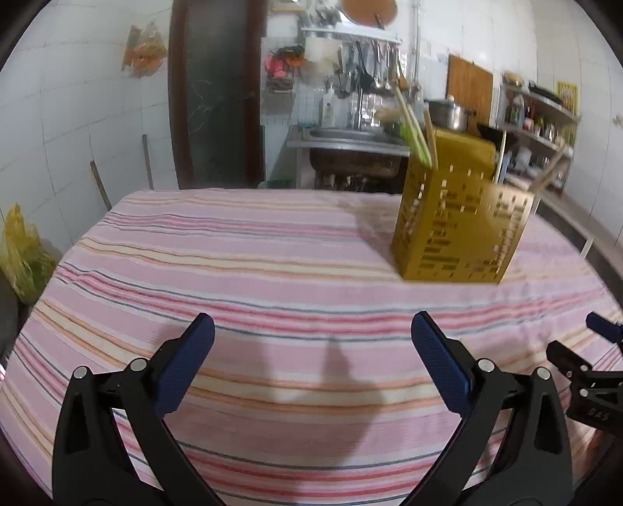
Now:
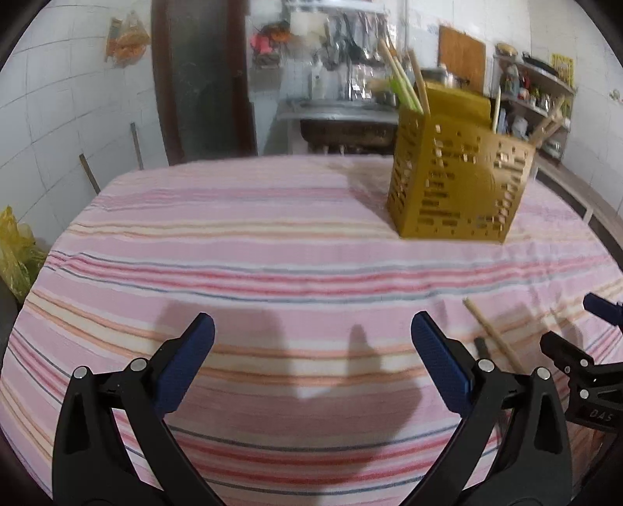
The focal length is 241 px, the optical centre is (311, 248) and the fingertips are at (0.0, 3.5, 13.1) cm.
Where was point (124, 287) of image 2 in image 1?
[138, 310]
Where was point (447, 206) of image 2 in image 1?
[447, 252]
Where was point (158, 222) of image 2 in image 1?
[171, 248]
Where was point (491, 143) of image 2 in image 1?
[493, 195]
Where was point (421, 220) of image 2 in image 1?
[423, 264]
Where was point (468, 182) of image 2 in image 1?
[469, 230]
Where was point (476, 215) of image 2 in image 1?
[475, 259]
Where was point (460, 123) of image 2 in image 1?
[465, 176]
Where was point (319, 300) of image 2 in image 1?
[325, 338]
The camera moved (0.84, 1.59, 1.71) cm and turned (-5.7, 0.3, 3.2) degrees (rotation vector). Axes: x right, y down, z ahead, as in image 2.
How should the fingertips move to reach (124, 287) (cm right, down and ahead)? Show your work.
Match in image 1: (138, 310)
Lens distortion: too large to triangulate
Estimated depth ≈ 17.3 cm
Right of the camera ≈ -17.5 cm
Down from the camera ≈ 3.6 cm
From the fingertips = (right, down, depth) - fingertips = (-17.5, 3.6, 17.3) - (0.0, 3.5, 13.1) = (-17.5, 0.1, 4.2) cm
Would closing now pinch that exact spot? no
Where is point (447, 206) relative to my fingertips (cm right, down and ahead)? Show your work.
Match in image 1: (447, 252)
Lens distortion: too large to triangulate
Estimated depth ≈ 21.4 cm
Right of the camera ≈ 13.8 cm
Down from the camera ≈ -4.2 cm
From the fingertips = (right, down, depth) - fingertips = (13.8, -4.2, 21.4) - (0.0, 3.5, 13.1) = (13.8, -7.7, 8.3) cm
Would closing now pinch that exact spot? no
